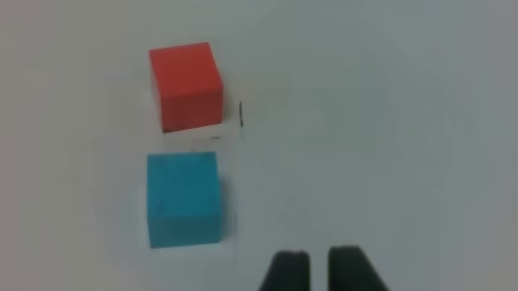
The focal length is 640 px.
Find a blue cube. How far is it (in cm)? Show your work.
Pixel: (182, 181)
Endpoints: (180, 154), (186, 245)
Size in pixels = sqrt((186 - 180)^2 + (245 - 154)^2) = 91 px
Physical size: about 5.3 cm
Depth = focal length * physical size / size in pixels = 640 * 5.3 / 91 = 37.3 cm
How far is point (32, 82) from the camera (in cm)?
43.8
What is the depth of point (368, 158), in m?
0.436
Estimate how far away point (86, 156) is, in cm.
40.8
